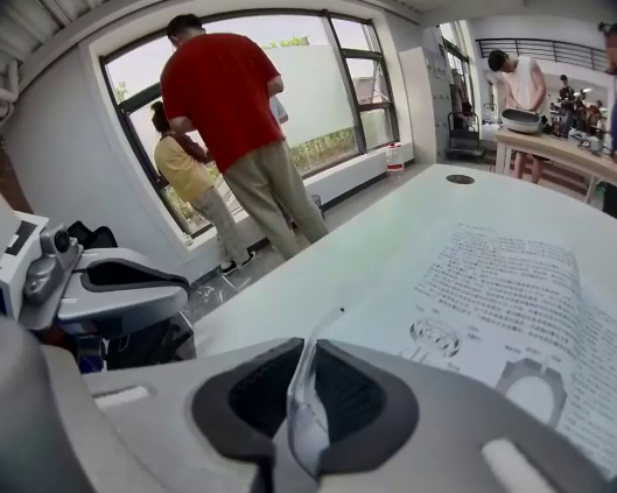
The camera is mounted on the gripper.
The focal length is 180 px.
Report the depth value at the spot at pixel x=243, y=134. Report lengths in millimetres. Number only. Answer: 720
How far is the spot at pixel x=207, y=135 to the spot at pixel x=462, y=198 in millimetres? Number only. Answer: 971
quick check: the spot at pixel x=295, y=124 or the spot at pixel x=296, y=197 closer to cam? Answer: spot at pixel x=296, y=197
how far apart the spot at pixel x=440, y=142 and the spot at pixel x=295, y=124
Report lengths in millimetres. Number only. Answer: 2319
